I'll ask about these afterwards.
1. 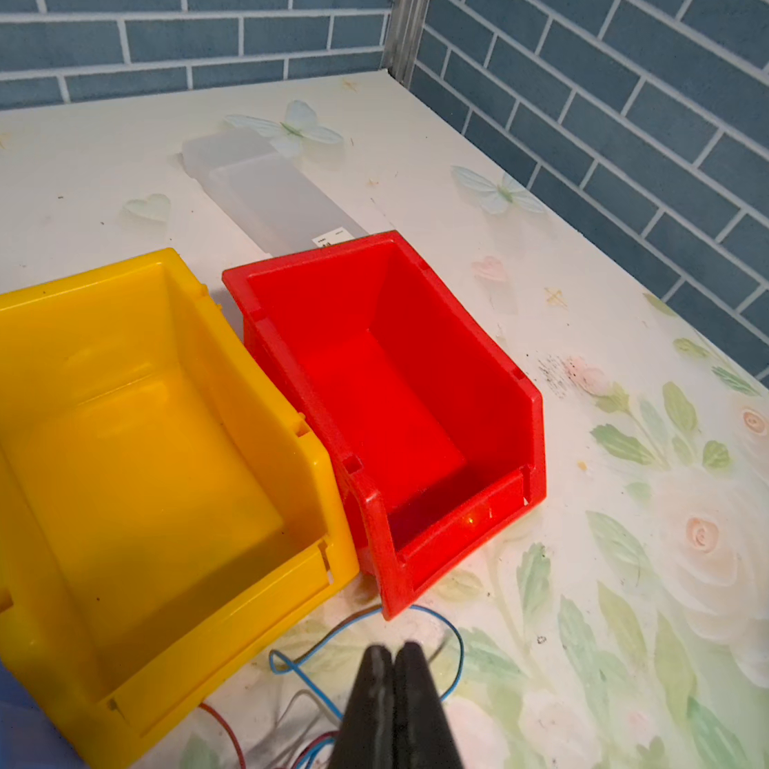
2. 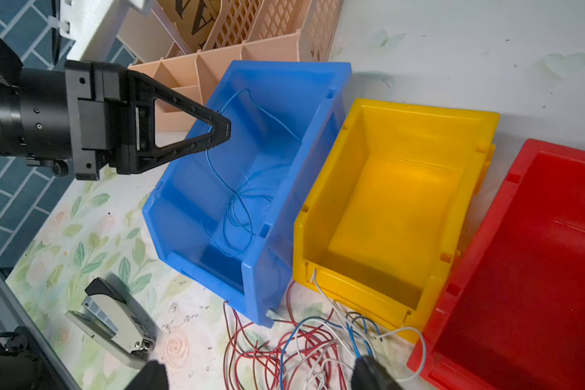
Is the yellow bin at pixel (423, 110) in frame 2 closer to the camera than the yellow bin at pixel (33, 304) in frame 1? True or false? false
